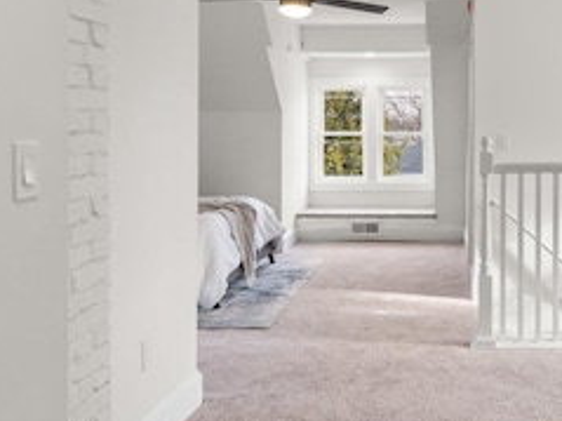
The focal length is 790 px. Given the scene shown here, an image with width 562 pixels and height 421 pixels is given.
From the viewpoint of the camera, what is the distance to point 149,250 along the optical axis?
129 inches

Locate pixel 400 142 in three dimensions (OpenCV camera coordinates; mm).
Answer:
(1479, -840, 9699)

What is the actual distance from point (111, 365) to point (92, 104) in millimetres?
941

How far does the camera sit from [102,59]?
2668mm

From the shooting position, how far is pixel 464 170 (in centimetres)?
826

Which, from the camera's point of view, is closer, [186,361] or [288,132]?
[186,361]

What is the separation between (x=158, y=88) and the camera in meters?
3.30

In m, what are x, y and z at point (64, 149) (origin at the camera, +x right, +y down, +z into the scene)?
(-0.51, -0.16, 2.12)

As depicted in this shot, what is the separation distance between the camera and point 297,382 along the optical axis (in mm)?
4147

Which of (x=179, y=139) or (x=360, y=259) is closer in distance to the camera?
(x=179, y=139)

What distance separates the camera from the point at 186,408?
3725mm

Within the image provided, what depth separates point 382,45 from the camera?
8.90 metres

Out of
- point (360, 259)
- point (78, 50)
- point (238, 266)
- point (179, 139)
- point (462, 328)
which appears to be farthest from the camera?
point (360, 259)

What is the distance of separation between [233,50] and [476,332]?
423 centimetres

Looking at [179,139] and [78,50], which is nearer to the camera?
[78,50]

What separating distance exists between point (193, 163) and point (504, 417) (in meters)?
1.80

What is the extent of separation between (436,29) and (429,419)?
456cm

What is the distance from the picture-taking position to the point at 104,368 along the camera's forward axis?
9.16 ft

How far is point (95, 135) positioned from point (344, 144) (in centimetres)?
735

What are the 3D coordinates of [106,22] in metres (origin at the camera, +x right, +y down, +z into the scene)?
(-0.54, -0.61, 2.69)

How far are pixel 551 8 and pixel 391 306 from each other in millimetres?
2500

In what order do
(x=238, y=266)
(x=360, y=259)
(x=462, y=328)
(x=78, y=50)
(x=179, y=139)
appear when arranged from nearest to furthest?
1. (x=78, y=50)
2. (x=179, y=139)
3. (x=462, y=328)
4. (x=238, y=266)
5. (x=360, y=259)

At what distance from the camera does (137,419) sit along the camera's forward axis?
329 centimetres
